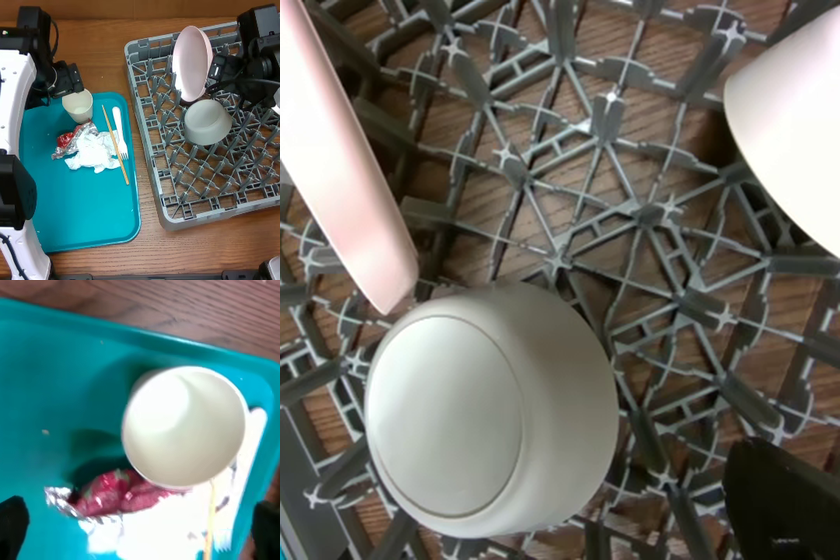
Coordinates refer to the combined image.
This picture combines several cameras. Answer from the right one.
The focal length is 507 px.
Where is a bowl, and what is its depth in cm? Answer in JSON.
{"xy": [490, 408], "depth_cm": 19.2}
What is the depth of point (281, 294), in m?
0.287
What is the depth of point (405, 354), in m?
0.216
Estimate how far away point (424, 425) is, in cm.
20.7
